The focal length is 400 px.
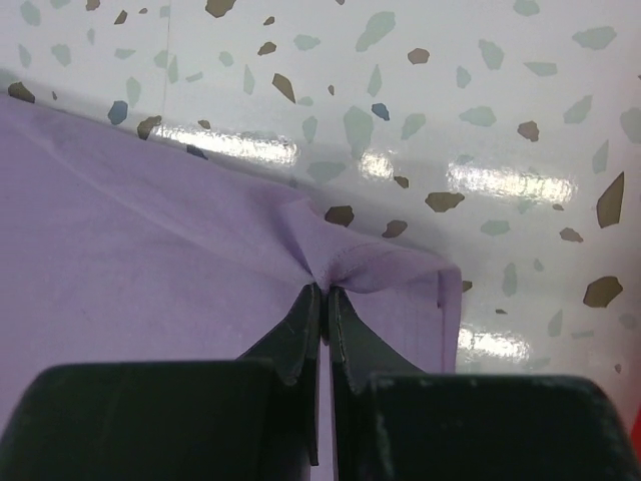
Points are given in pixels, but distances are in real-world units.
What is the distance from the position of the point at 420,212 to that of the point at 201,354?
0.163 meters

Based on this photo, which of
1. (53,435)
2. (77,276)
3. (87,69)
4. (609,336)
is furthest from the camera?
(77,276)

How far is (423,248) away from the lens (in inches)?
8.34

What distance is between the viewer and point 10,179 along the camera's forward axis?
0.250m

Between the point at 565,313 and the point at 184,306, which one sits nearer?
the point at 565,313

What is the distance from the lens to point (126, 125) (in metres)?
0.235

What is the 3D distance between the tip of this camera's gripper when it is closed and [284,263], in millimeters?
67

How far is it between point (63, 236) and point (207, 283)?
10.3cm

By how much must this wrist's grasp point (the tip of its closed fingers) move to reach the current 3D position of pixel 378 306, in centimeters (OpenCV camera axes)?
(2.9, 1.5, 7.2)

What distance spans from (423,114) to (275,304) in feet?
0.437

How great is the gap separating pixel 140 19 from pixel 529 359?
0.287 meters

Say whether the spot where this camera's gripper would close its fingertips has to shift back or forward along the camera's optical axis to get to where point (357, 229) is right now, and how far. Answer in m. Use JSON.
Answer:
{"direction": "forward", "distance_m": 0.068}

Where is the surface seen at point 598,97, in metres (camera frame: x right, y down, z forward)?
(0.127, -0.070, 0.183)

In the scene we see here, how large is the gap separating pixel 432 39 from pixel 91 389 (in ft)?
0.687

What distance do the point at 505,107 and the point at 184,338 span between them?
0.228 meters

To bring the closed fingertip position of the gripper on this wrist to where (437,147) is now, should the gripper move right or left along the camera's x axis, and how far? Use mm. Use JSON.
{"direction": "right", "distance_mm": 57}

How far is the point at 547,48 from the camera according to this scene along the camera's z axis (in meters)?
0.184

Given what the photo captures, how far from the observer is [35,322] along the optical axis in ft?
0.885

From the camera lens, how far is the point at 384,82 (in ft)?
0.660

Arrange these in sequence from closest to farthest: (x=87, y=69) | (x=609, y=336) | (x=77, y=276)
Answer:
(x=609, y=336), (x=87, y=69), (x=77, y=276)

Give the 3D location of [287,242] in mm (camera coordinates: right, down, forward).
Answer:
(-22, -3, 212)

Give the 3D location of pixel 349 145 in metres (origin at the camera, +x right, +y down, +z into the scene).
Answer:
(0.011, -0.054, 0.211)

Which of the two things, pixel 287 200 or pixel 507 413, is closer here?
pixel 507 413

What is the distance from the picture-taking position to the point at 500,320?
210 millimetres

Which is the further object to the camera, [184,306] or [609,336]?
[184,306]

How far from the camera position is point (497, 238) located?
20.3 cm

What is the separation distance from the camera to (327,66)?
0.206 meters
